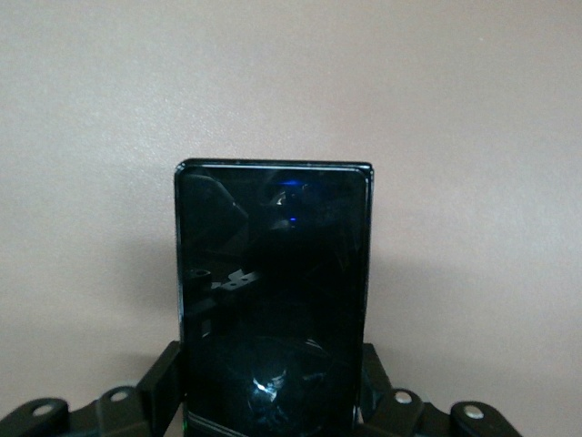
Question: Along the viewing direction, how far away is the spot at pixel (95, 165), in cm? Digits only.
Answer: 15.6

Question: What distance is the black phone at (273, 299) from the camera at, in cm? Digits only.
Answer: 12.6

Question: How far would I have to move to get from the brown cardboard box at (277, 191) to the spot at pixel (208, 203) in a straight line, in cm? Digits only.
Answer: no brown cardboard box in this image

